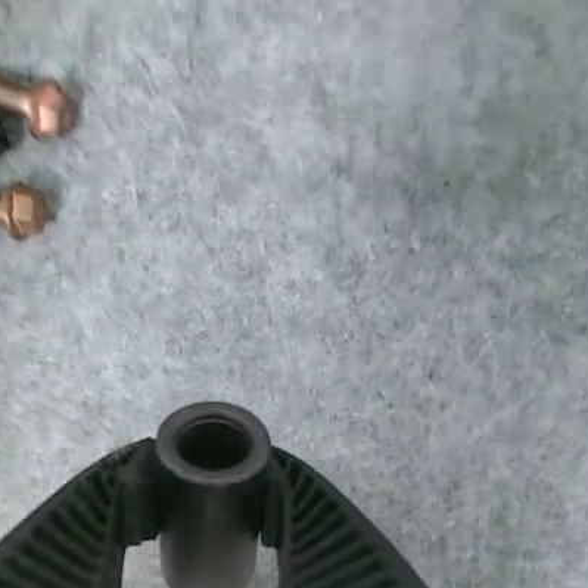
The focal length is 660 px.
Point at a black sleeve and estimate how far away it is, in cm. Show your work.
Pixel: (207, 551)
Edge pixels: (166, 505), (267, 501)
Span in the image = sqrt((267 - 166)^2 + (505 - 501)^2) = 101 px
True span: about 1.8 cm
Distance from the camera = focal length * true span / span in the image = 660 * 1.8 / 101 = 11.8 cm
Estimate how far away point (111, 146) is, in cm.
23.8
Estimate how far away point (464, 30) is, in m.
0.23
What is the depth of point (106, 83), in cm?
23.4
